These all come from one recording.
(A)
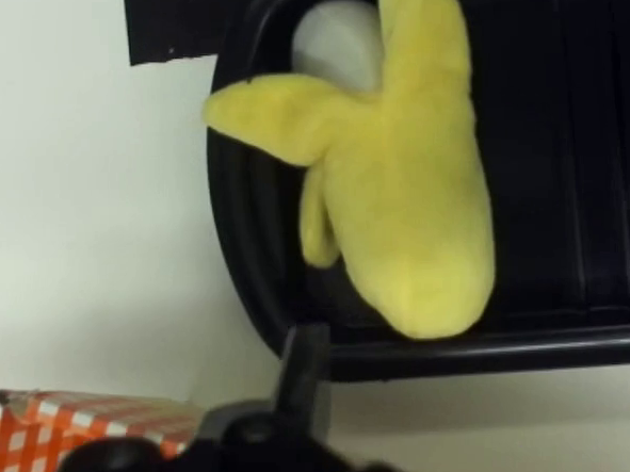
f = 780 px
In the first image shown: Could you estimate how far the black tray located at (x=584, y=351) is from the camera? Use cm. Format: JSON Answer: {"answer_cm": 25.8}
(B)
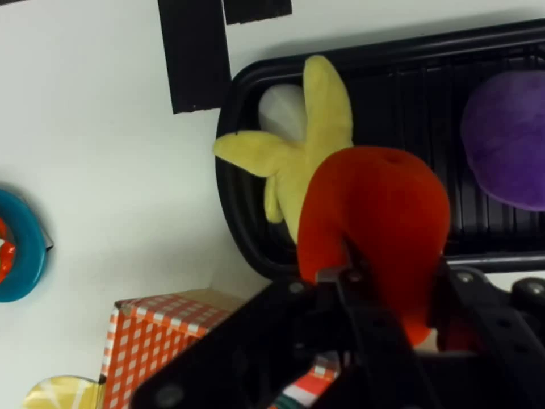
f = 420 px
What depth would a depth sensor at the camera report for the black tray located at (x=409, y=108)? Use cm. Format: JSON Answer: {"answer_cm": 27.9}
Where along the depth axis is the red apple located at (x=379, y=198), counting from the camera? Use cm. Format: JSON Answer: {"answer_cm": 14.7}
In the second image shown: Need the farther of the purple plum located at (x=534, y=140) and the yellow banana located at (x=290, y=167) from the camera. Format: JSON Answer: {"answer": "yellow banana"}
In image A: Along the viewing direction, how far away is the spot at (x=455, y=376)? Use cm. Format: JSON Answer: {"answer_cm": 29.4}
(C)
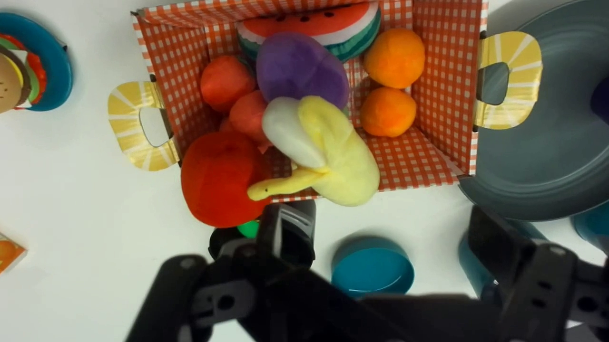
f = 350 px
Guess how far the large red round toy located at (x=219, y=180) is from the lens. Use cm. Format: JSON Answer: {"answer_cm": 26.5}
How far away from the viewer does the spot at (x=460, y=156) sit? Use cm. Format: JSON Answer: {"answer_cm": 32.7}
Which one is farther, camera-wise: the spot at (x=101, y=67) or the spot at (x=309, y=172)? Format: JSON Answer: {"answer": "spot at (x=101, y=67)"}
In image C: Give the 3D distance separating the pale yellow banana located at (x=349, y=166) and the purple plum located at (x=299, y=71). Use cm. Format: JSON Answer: {"answer_cm": 8.1}
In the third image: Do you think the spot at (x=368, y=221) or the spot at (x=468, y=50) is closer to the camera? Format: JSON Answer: {"answer": "spot at (x=468, y=50)"}
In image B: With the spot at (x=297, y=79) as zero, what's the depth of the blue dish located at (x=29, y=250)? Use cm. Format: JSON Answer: {"answer_cm": 8.8}
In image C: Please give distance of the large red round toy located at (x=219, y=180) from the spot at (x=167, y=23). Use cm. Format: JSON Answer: {"answer_cm": 13.5}
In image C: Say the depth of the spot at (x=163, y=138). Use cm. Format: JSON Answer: {"answer_cm": 30.6}
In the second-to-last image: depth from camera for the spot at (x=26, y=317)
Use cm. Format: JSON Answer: {"answer_cm": 38.6}
